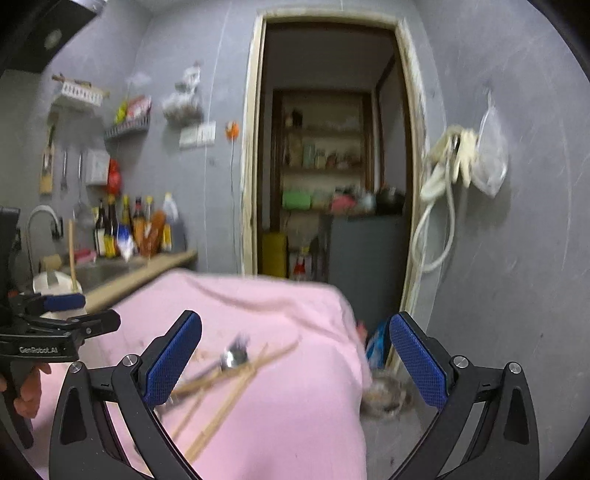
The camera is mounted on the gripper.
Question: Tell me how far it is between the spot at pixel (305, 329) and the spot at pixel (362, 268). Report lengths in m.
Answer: 0.968 metres

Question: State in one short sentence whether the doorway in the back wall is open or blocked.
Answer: The doorway is open, showing the room beyond.

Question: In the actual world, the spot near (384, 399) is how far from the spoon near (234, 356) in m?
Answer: 0.942 metres

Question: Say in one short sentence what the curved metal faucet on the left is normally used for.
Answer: It is used to supply running water to the sink.

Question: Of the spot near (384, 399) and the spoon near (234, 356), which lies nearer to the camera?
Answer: the spoon

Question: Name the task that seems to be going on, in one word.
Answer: Tidying

